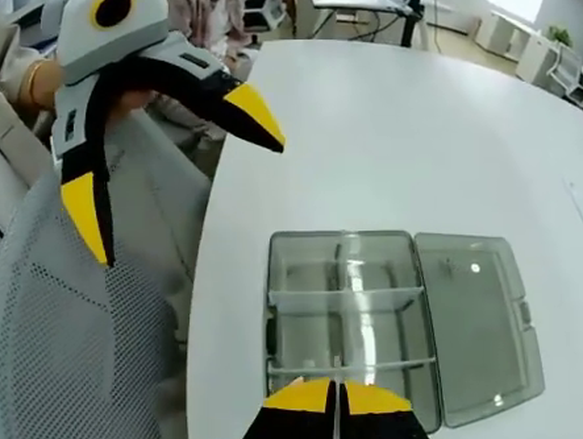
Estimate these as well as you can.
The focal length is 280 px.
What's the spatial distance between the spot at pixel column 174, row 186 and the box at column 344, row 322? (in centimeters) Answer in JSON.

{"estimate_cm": 21.9}

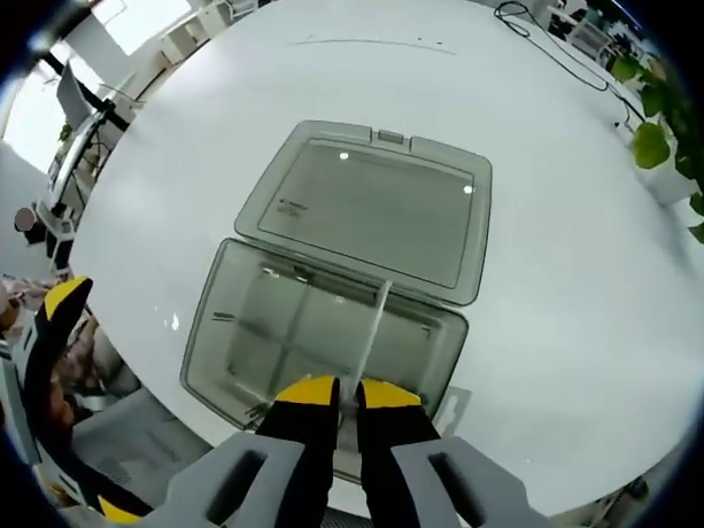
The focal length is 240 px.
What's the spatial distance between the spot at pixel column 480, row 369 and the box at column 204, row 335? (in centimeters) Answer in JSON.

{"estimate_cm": 19.9}

